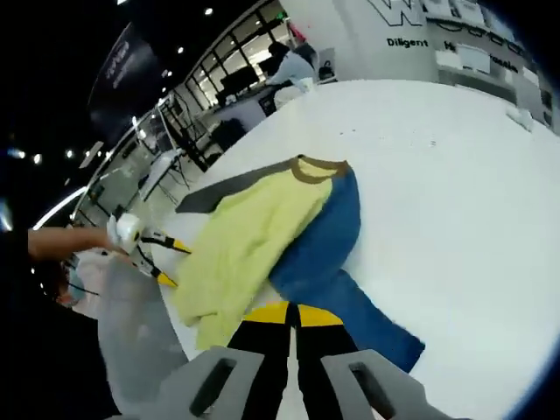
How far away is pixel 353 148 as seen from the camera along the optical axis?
14.43 inches

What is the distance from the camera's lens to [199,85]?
4.18 metres

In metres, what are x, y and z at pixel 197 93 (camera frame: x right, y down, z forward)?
(-2.958, -4.013, 4.342)

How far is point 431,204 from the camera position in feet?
0.70

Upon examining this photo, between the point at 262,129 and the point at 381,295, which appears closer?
the point at 381,295

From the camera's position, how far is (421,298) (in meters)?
0.16

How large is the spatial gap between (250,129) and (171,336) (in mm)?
2561

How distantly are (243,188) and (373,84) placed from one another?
741mm

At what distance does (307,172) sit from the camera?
0.37 metres

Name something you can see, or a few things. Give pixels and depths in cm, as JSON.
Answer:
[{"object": "blue fabric", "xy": [328, 237], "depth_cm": 25.0}]

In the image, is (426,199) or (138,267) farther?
(138,267)

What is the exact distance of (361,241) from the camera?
237 millimetres

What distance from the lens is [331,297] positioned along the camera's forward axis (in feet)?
0.64

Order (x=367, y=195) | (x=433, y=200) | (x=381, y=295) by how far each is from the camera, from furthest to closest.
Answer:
(x=367, y=195) → (x=433, y=200) → (x=381, y=295)

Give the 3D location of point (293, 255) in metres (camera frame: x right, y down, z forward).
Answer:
(0.005, 0.051, 0.253)

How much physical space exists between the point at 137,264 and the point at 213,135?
263.0 centimetres

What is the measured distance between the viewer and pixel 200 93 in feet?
14.40

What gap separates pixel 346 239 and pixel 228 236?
23.1 cm
